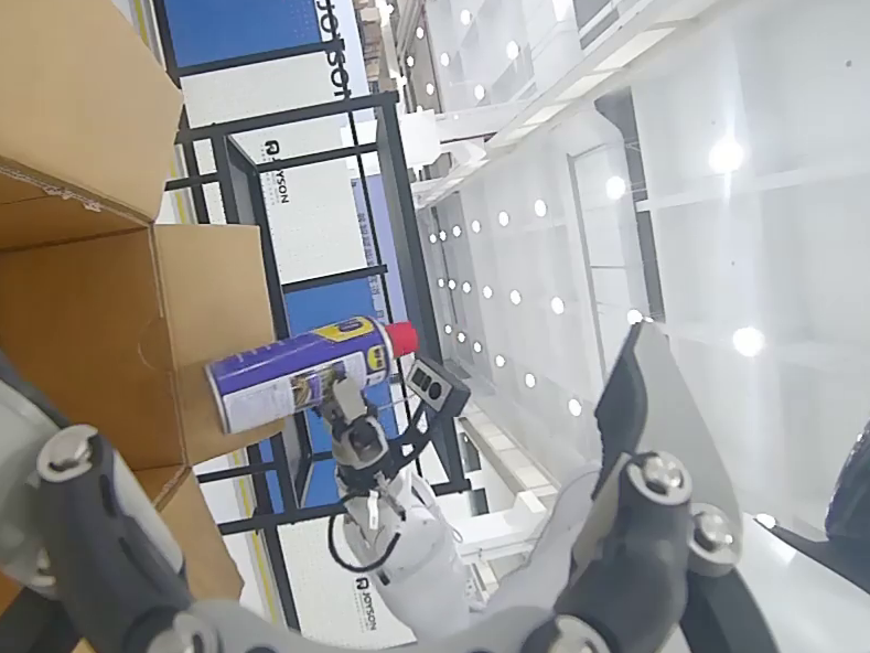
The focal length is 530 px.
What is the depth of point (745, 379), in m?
3.988
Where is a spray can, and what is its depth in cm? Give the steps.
Pixel: (287, 376)
Edges: (304, 333), (324, 396)
Span in pixels = √((324 - 304)² + (396 - 333)²) = 66 px
True span ≈ 5.8 cm
Depth = focal length × true span / span in pixels = 530 × 5.8 / 66 = 46.6 cm
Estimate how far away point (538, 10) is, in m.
4.768
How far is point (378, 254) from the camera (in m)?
3.426
